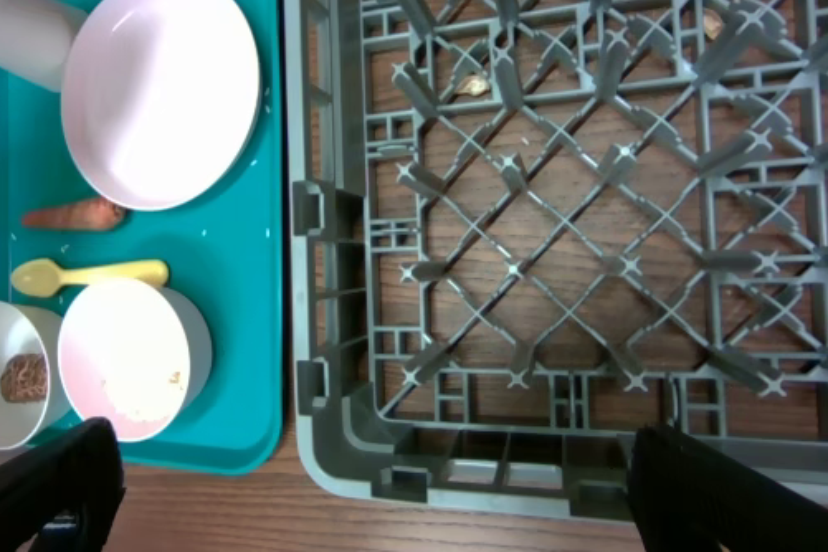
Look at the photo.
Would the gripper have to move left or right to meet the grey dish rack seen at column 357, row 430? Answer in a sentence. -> To center on the grey dish rack seen at column 357, row 430, the arm must translate left.
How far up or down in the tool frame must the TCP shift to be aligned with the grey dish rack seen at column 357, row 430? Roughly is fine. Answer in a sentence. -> The up/down offset of the grey dish rack seen at column 357, row 430 from the tool axis, in the end effector's frame, is 6 inches down.
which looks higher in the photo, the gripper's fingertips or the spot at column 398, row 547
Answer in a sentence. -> In the photo, the gripper's fingertips appear higher than the spot at column 398, row 547.
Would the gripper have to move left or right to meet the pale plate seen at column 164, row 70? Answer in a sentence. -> To center on the pale plate seen at column 164, row 70, the arm must translate left.
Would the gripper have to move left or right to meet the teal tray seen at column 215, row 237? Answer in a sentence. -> To center on the teal tray seen at column 215, row 237, the arm must translate left.
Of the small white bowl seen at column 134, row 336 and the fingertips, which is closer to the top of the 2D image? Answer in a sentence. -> The small white bowl seen at column 134, row 336 is closer to the top edge than the fingertips.
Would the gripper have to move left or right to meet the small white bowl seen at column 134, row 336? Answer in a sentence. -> To center on the small white bowl seen at column 134, row 336, the arm must translate left.
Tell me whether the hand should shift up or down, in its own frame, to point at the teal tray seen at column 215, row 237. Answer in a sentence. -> To aim directly at the teal tray seen at column 215, row 237, the end effector must shift, in its own frame, down.
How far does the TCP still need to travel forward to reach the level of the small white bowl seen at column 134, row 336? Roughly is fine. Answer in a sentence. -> Ignoring sideways offset, the small white bowl seen at column 134, row 336 is ahead of the fingertips along the tool axis by 11 inches.
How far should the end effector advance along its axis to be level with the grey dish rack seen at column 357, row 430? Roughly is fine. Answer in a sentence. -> Projected onto the approach axis, the distance from the fingertips to the grey dish rack seen at column 357, row 430 comes to 7 inches.
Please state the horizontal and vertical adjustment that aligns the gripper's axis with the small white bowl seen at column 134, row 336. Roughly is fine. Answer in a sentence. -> Aligning the claw with the small white bowl seen at column 134, row 336 in the tool frame takes 7 inches left and 6 inches down.
